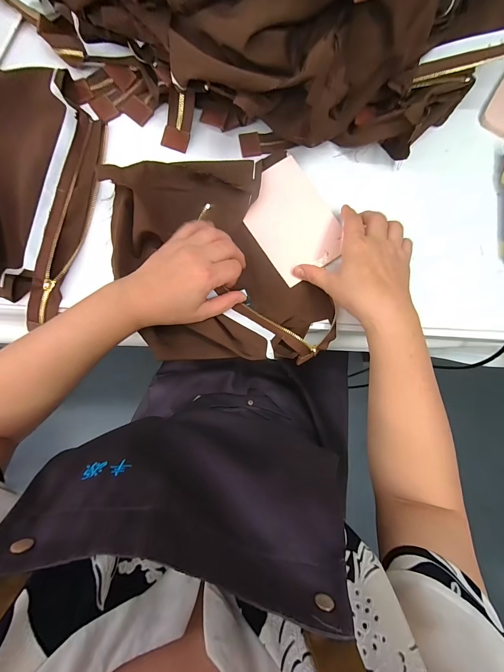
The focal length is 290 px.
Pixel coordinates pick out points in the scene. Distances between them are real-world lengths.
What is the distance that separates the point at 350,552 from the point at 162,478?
0.160m

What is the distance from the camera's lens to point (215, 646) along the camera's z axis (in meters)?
0.157

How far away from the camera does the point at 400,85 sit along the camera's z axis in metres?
0.351

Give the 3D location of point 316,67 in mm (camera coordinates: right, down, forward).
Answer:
(65, -273, 294)

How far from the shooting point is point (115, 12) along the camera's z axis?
29.9 centimetres

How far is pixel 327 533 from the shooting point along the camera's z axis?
0.750 feet

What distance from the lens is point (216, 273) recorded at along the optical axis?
31.0 cm

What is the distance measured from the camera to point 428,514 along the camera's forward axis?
0.276 m

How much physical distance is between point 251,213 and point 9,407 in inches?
13.15

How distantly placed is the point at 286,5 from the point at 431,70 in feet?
0.719

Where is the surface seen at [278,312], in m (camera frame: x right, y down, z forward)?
(0.034, -0.030, 0.367)

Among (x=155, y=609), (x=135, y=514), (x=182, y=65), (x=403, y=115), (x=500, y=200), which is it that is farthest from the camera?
(x=500, y=200)

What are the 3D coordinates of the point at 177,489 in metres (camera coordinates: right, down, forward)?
(-0.059, 0.121, 0.229)

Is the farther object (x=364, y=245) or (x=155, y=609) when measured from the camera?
(x=364, y=245)

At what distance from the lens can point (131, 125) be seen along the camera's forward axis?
38.9 centimetres

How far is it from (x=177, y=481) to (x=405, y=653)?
0.178 meters

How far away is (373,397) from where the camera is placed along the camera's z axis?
32.5cm

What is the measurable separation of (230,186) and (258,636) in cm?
41.1

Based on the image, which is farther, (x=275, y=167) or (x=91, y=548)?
(x=275, y=167)

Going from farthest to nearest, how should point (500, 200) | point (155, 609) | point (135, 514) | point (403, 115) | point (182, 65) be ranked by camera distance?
point (500, 200), point (403, 115), point (182, 65), point (135, 514), point (155, 609)

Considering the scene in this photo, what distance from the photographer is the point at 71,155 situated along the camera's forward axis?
37.0cm

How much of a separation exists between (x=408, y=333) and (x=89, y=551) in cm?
30.4
